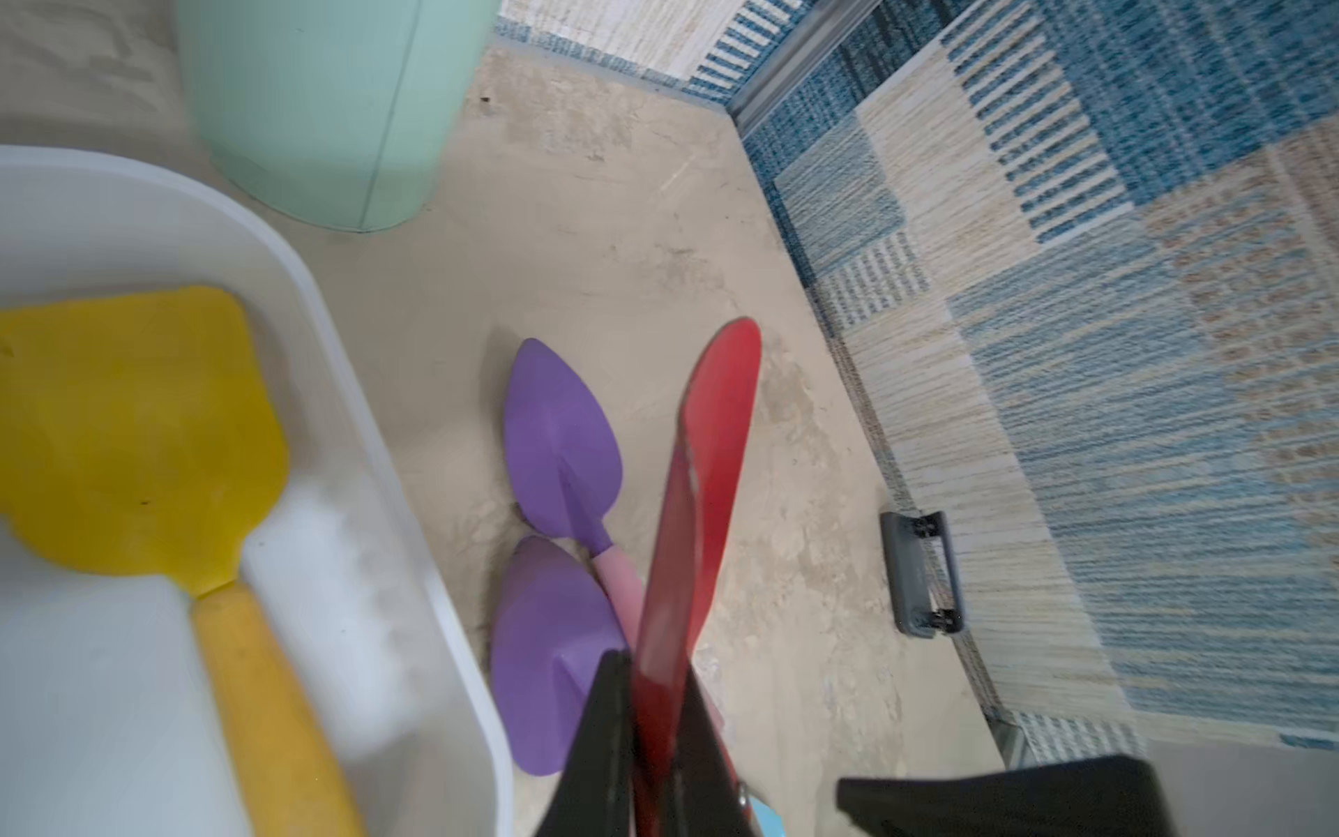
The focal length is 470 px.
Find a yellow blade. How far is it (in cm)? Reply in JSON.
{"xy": [141, 437], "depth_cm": 15.4}
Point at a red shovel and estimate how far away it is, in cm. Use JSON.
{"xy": [657, 707], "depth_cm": 7.0}
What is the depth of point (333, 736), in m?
0.170
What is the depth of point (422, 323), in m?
0.247
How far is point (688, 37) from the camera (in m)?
0.455
